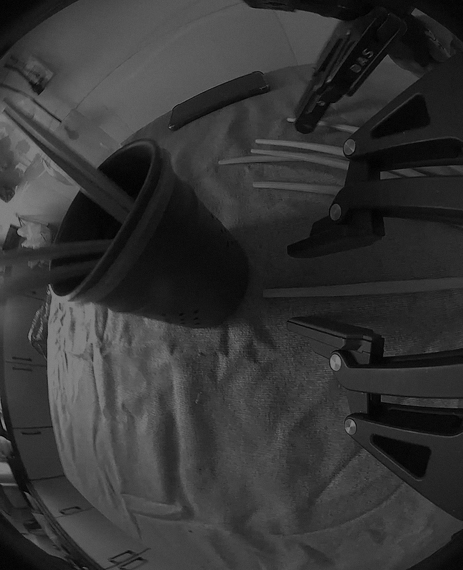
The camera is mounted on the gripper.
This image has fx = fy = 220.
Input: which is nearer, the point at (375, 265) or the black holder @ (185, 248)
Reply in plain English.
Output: Of the point at (375, 265) and the black holder @ (185, 248), the shallower in depth is the black holder @ (185, 248).
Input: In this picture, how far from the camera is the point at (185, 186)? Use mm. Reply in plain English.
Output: Along the camera's viewing axis, the point at (185, 186) is 87 mm out.
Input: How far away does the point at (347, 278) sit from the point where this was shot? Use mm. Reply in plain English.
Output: In this image, the depth of the point at (347, 278) is roughly 121 mm.
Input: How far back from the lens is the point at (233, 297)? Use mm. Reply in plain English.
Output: From the viewpoint of this photo, the point at (233, 297) is 135 mm away.
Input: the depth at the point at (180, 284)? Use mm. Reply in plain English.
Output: The distance between the lens and the point at (180, 284) is 93 mm.
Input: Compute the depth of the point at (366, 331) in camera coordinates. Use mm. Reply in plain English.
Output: The point at (366, 331) has a depth from the camera of 73 mm.
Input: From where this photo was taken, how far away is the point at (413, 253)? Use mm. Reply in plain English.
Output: The point at (413, 253) has a depth from the camera of 105 mm.
